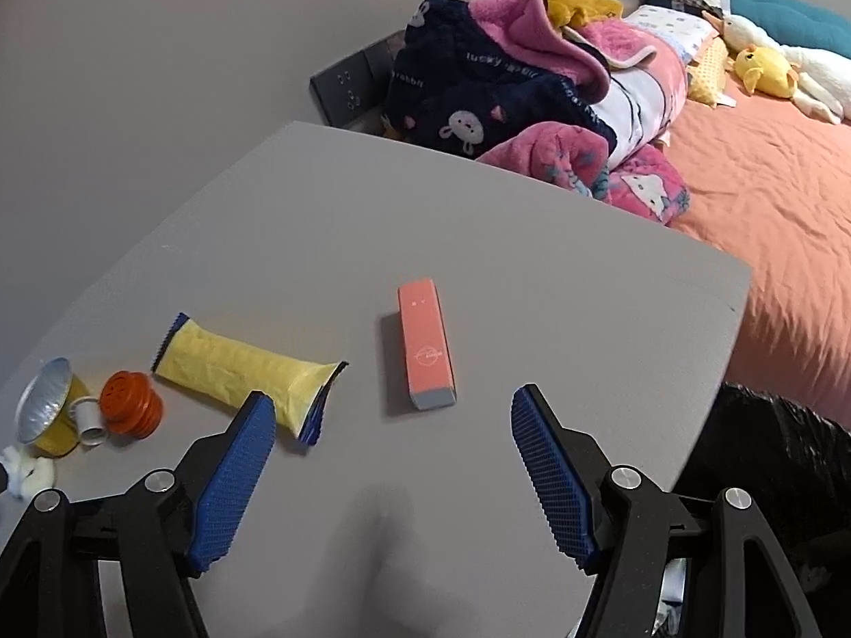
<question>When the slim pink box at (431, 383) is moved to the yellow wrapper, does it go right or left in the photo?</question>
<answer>left</answer>
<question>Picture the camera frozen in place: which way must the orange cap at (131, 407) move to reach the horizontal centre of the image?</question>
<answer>right</answer>
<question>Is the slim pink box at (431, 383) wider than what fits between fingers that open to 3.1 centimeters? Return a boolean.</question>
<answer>false</answer>
